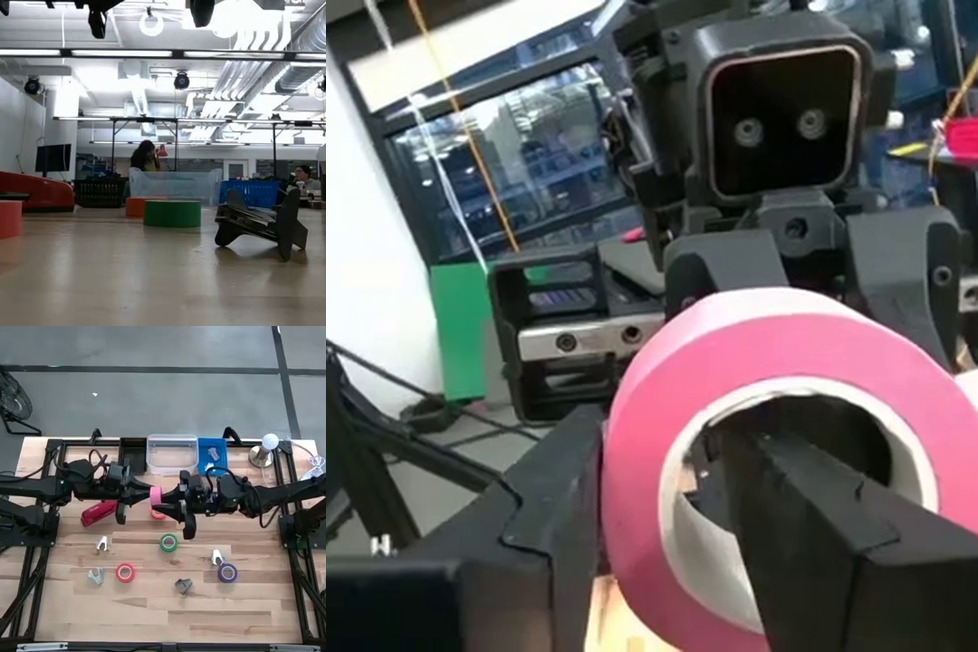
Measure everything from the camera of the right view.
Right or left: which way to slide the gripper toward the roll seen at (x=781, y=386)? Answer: right
